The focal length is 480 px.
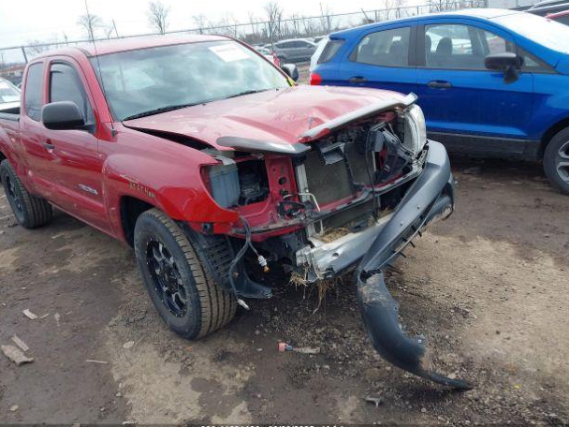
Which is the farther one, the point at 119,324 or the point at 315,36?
the point at 315,36

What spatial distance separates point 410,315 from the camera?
3.20 m

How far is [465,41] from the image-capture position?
5270mm

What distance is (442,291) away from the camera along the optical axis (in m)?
3.45

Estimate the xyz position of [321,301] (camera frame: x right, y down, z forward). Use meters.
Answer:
(0.27, 0.64, 3.48)

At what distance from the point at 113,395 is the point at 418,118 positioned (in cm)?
266

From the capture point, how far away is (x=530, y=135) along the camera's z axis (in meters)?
4.87

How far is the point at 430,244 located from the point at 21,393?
3247mm

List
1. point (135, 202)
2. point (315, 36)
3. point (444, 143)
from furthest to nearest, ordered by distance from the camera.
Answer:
1. point (315, 36)
2. point (444, 143)
3. point (135, 202)

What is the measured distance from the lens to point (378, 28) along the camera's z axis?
5971 millimetres

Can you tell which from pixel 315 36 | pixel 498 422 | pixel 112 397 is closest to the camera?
pixel 498 422

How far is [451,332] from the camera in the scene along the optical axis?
2999mm

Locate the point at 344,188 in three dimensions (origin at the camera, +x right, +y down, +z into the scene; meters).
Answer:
(0.37, -0.15, 2.99)

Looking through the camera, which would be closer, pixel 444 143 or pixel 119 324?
pixel 119 324

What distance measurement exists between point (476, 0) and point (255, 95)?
29.5 m

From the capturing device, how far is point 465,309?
10.6 feet

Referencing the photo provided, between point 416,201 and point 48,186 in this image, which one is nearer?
point 416,201

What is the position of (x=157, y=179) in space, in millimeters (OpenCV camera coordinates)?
(-738, -199, 2806)

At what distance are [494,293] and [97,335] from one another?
9.27ft

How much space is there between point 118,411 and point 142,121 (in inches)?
72.3

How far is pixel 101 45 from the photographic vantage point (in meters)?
3.99

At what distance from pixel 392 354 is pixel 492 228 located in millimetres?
2449

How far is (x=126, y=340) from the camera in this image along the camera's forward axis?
3.36m
